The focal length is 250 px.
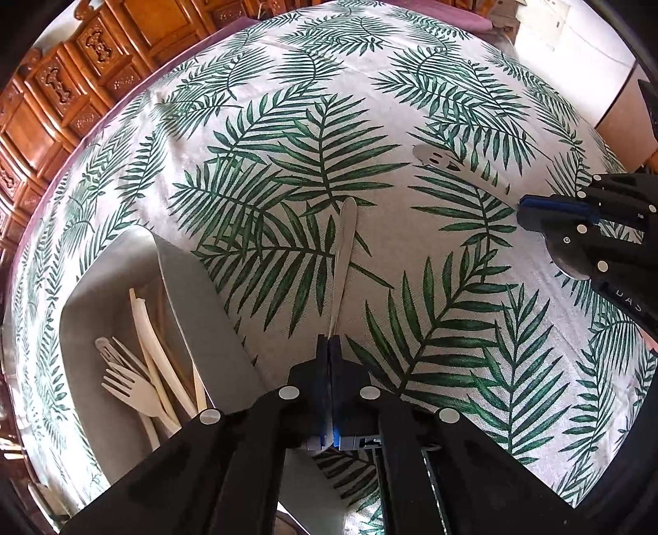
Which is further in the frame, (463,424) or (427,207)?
(427,207)

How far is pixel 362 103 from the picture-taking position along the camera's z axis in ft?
0.561

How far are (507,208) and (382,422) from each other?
6.15 inches

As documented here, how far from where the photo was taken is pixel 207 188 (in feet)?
0.540

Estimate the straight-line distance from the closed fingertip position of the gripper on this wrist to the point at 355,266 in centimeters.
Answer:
4.5

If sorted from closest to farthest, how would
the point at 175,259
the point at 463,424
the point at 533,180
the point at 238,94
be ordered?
the point at 463,424, the point at 175,259, the point at 533,180, the point at 238,94

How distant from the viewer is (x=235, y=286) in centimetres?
14.3

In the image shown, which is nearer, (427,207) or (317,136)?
(427,207)

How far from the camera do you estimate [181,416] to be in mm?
122

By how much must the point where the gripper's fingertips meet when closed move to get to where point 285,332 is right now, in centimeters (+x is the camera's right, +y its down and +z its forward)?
(-2.3, -0.7, 0.3)

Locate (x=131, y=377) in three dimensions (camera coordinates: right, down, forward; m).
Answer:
(-0.135, 0.066, 0.125)

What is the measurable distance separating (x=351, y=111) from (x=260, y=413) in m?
0.206

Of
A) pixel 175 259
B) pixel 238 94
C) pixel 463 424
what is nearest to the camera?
pixel 463 424

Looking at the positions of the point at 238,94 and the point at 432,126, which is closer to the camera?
the point at 432,126

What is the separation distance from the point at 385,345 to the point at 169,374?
12.5 cm

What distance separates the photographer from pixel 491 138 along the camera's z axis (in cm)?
15.1

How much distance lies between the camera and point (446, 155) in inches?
5.92

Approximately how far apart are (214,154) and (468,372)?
0.237 metres

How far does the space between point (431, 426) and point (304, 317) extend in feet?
0.285

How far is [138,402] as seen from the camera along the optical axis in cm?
12.1

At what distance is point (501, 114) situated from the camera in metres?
0.158

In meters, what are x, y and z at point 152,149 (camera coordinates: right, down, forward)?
(-0.187, -0.139, 0.194)

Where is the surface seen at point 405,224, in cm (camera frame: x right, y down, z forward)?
(4.5, -3.3, 14.1)

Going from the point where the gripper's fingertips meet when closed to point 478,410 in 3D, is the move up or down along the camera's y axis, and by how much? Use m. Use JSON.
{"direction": "down", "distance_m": 0.038}

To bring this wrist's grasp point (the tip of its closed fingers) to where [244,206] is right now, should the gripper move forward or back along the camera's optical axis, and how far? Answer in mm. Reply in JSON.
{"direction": "forward", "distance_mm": 26}

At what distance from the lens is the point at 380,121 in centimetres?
16.3
